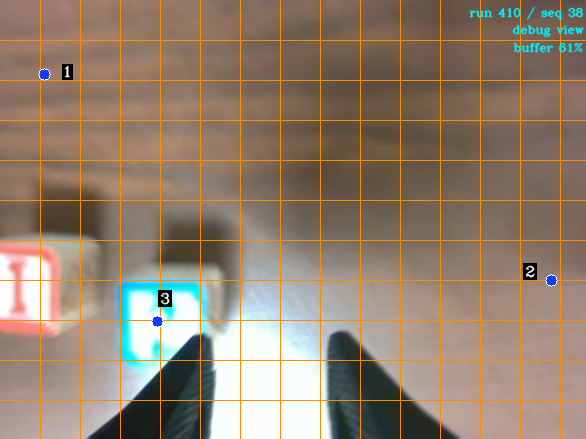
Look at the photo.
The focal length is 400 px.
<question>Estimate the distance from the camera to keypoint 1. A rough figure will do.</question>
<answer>Approx. 157 mm.</answer>
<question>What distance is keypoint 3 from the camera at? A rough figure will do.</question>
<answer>Approx. 129 mm.</answer>
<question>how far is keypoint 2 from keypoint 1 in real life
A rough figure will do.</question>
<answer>Approx. 218 mm.</answer>
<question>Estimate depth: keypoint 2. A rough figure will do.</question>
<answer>Approx. 156 mm.</answer>
